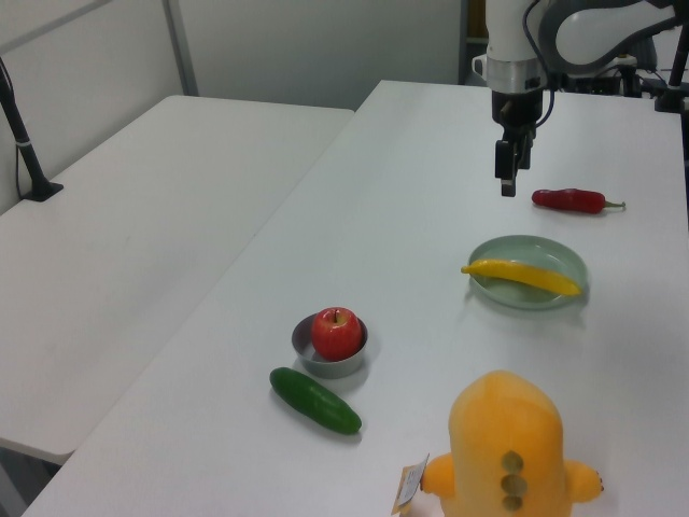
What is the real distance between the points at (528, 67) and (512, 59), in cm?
2.4
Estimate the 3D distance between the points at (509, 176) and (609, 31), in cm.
26.2
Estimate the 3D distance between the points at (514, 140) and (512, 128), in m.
0.018
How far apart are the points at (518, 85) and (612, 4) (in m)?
0.183
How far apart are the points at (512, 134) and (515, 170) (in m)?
0.057
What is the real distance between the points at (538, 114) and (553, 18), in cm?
19.7
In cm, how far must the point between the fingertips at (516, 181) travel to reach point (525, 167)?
4.3
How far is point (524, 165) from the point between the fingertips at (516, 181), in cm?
4.4
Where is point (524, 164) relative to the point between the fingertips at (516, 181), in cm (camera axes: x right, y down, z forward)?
2.0, -3.2, 2.3
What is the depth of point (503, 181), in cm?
102.6
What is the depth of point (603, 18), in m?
0.784
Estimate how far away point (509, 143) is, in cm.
97.5
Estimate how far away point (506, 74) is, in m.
0.937
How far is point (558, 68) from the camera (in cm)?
84.9
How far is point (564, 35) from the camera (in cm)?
80.1
